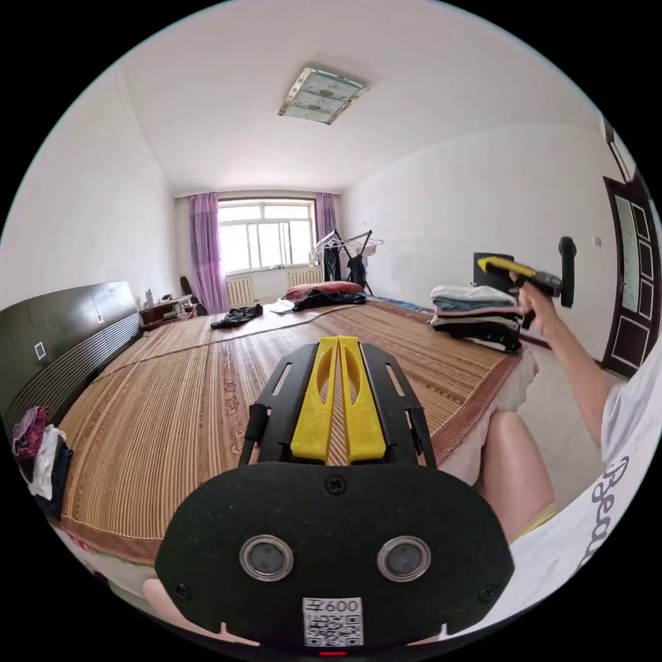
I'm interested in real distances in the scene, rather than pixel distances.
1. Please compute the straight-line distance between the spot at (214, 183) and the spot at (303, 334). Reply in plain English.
My estimate is 6.70 m.
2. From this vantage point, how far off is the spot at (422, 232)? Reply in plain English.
The spot at (422, 232) sits about 4.46 m away.
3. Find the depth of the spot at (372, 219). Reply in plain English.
I'd say 6.00 m.
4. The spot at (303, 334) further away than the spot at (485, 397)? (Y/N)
Y
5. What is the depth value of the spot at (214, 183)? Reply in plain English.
Close to 4.38 m.
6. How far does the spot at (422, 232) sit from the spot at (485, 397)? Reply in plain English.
~5.15 m
